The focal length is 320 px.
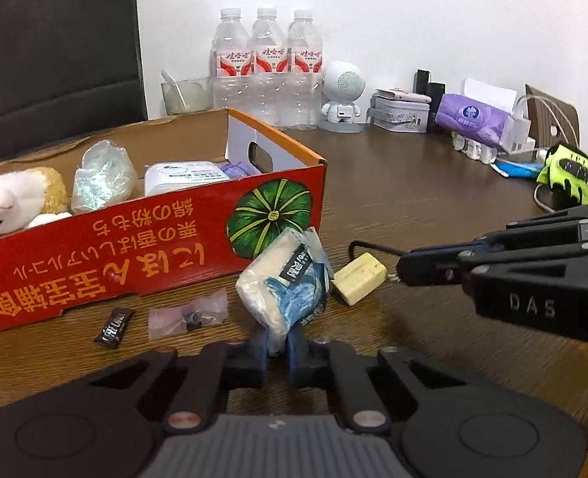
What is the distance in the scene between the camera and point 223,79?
1.477 ft

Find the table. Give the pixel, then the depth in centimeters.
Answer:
[428,203], 32.3 centimeters

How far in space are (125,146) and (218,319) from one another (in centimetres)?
27.1

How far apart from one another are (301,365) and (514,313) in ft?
0.258

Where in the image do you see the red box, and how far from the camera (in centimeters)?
[80, 262], 15.5 centimeters

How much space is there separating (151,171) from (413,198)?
0.864 feet

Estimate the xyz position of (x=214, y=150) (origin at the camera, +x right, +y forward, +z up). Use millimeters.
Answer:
(-100, 385, 113)

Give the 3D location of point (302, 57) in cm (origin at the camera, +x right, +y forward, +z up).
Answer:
(1.8, 47.2, 30.6)

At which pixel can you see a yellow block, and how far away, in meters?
[359, 278], 0.189 meters

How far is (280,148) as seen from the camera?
255 mm

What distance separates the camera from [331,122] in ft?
1.851

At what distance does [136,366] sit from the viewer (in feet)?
0.254

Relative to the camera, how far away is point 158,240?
0.567 ft

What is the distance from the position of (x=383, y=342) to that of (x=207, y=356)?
11.5 centimetres

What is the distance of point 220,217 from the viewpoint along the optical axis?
0.184 m

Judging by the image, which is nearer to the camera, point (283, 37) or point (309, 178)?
point (309, 178)

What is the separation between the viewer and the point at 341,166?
1.324ft

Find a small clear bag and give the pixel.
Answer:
(189, 318)

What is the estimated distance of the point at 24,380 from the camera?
0.122 meters

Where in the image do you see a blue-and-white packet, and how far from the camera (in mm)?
(286, 282), 151 mm

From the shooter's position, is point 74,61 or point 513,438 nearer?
point 513,438

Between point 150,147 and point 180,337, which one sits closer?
point 180,337

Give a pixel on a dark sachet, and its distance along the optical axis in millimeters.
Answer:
[113,328], 158 millimeters
